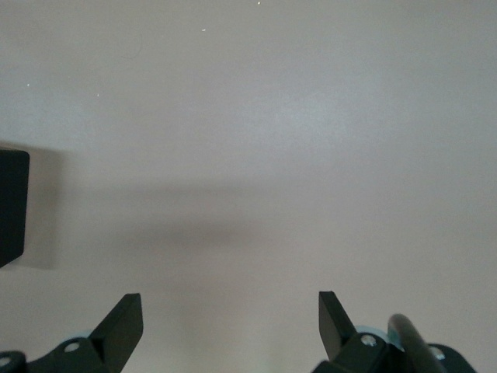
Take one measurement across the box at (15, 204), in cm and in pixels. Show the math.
True span ≈ 21.9 cm
Edge pixels: (15, 150), (15, 259)
Span in the image = 259 - 150 = 109 px
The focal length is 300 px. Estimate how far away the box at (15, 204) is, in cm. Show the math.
Distance from the camera = focal length × true span / span in the image = 300 × 21.9 / 109 = 60.3 cm
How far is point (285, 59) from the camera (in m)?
0.571
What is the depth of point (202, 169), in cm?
60.1
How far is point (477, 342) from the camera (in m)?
0.634
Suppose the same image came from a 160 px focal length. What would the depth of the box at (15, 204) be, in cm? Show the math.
Distance from the camera = focal length × true span / span in the image = 160 × 21.9 / 109 = 32.1 cm
